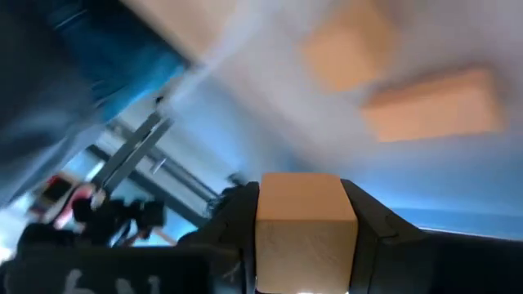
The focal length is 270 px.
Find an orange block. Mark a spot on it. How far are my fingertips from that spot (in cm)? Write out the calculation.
Where the fingertips would meet: pixel (289, 194), depth ≈ 10.9 cm
Orange block: pixel (305, 231), depth ≈ 7.2 cm
Ahead = object depth - fingertip depth = 7.2 - 10.9 = -3.7 cm
Right of the fingertips ≈ 0.1 cm
Down from the fingertips ≈ 0.4 cm
Straight-line distance = sqrt(ahead^2 + right^2 + down^2) = sqrt((-3.7)^2 + 0.1^2 + 0.4^2) = 3.7 cm
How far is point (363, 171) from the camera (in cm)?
22.6
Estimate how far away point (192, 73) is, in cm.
25.6
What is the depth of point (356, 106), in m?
0.170
